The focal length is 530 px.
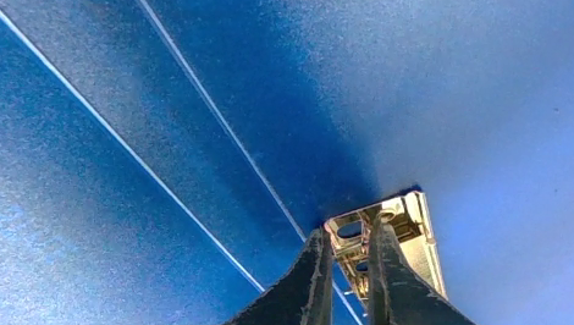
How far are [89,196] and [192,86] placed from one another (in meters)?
0.034

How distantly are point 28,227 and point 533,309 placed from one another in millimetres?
201

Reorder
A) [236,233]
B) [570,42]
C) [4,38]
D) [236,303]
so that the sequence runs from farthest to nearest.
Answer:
[236,303] → [236,233] → [570,42] → [4,38]

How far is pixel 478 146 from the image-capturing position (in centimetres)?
12.9

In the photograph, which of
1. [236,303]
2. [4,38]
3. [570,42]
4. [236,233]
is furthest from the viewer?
[236,303]

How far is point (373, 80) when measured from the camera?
4.18 inches

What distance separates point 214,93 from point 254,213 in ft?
0.126

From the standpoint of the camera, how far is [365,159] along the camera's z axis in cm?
12.4

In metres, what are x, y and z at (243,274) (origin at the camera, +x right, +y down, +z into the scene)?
(-0.011, 0.031, 0.148)

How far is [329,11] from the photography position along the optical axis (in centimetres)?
9.3

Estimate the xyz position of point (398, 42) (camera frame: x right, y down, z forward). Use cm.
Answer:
(2.2, -2.3, 10.0)

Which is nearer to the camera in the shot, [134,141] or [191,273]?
[134,141]

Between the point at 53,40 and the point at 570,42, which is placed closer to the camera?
the point at 53,40

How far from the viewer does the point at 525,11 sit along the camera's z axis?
0.100 meters

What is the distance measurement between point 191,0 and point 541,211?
5.02 inches

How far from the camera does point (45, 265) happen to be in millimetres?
127

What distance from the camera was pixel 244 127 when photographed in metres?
0.109

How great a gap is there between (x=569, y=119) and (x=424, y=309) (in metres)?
0.076

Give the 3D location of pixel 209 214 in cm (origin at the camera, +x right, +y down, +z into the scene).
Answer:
(-1.8, 1.2, 12.7)

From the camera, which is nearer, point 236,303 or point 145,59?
point 145,59

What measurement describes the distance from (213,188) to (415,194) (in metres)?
0.054

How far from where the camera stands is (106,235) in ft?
0.407

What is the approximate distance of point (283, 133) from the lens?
0.370 ft
